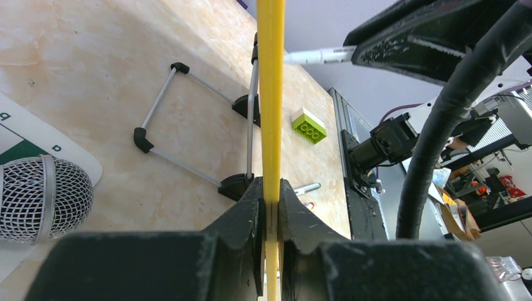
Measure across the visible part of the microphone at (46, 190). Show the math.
Actual size ≈ 4.6 cm
Endpoints: (46, 155), (46, 241)
Size in the image = 241 - 155 = 86 px
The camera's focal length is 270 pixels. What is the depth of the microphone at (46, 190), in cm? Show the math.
Depth = focal length * actual size / size in the image = 270 * 4.6 / 86 = 14.4 cm
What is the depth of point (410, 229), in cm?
10.0
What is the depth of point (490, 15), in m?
0.17
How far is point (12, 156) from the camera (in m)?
0.18
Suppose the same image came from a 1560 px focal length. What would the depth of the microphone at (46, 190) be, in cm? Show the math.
Depth = focal length * actual size / size in the image = 1560 * 4.6 / 86 = 83.4 cm
